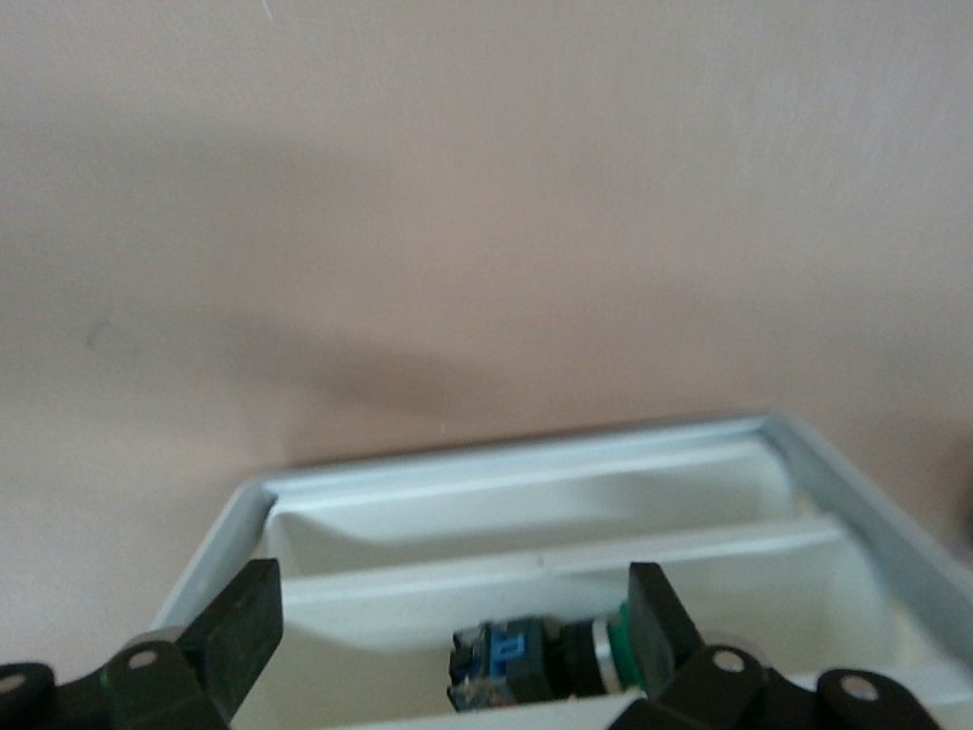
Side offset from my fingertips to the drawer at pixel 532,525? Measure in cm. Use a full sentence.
Measured sideways from the fingers, the position of the drawer at pixel 532,525 is 3.1 cm to the right.
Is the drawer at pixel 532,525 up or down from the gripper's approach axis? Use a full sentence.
To aim directly at the drawer at pixel 532,525, the end effector must shift, in its own frame, down.
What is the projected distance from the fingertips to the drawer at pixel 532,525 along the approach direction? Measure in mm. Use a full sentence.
The remaining forward travel before the fingers are even with the drawer at pixel 532,525 is 136 mm.
